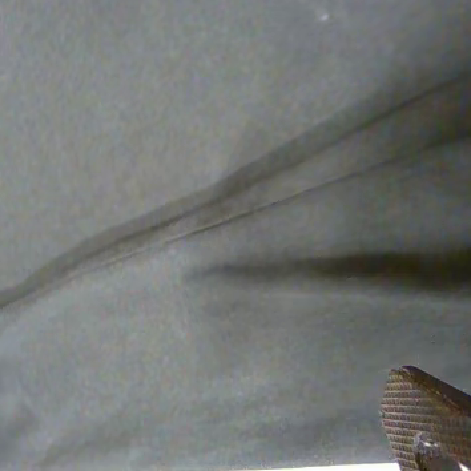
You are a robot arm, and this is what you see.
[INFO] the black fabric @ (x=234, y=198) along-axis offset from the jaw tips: 10 cm.
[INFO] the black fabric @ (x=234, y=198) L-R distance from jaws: Right: 2 cm.
